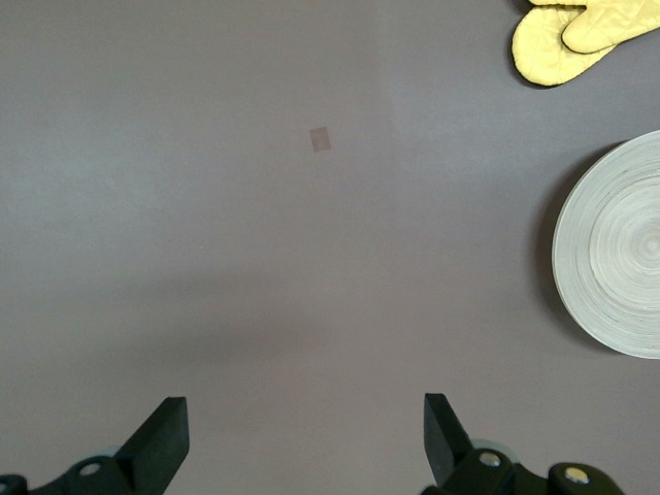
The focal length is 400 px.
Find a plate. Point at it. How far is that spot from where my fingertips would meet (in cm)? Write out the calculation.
Where the fingertips would meet: pixel (308, 403), depth ~ 16.4 cm
Plate: pixel (605, 242), depth ~ 52.6 cm
Ahead = object depth - fingertip depth = 52.6 - 16.4 = 36.2 cm
Right of the fingertips ~ 37.2 cm
Down from the fingertips ~ -7.4 cm
Total distance = sqrt(ahead**2 + right**2 + down**2) = sqrt(36.2**2 + 37.2**2 + (-7.4)**2) = 52.4 cm
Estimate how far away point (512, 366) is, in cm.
57.1
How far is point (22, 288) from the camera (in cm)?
57.1
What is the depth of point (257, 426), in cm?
59.1
